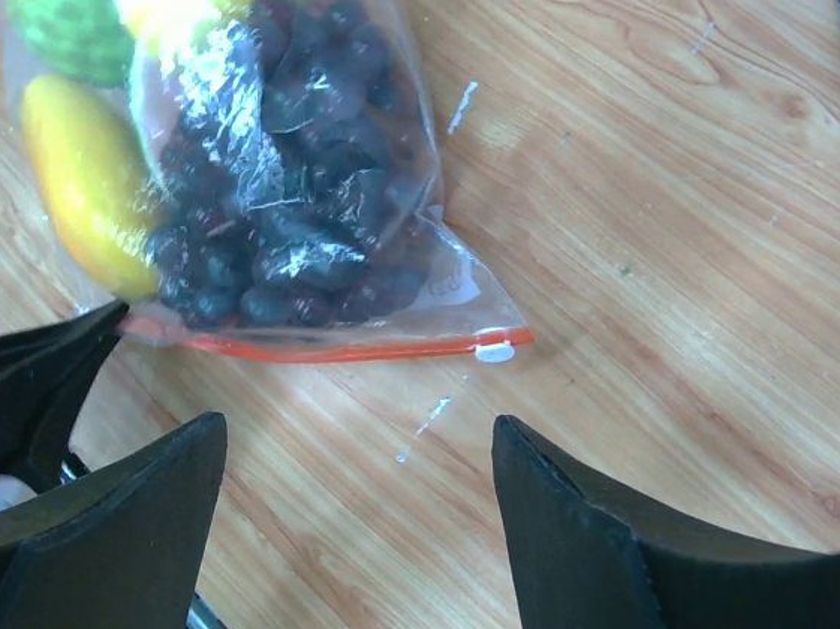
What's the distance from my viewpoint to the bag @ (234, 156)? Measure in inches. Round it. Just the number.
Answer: 9
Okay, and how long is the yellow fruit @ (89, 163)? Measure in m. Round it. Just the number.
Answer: 0.11
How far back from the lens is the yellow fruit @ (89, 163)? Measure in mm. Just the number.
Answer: 271
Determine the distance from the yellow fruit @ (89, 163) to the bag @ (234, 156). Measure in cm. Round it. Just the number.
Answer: 9
